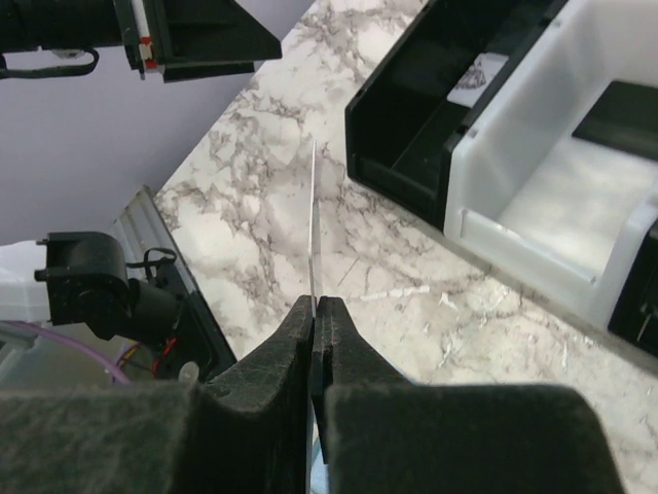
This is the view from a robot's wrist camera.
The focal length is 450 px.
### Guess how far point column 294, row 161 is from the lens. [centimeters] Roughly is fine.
52 centimeters

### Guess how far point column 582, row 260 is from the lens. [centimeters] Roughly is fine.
28 centimeters

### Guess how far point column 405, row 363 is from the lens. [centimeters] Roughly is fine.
33 centimeters

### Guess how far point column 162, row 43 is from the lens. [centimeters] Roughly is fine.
27 centimeters

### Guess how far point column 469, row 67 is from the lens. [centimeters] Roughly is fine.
41 centimeters

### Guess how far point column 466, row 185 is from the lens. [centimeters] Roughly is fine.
29 centimeters

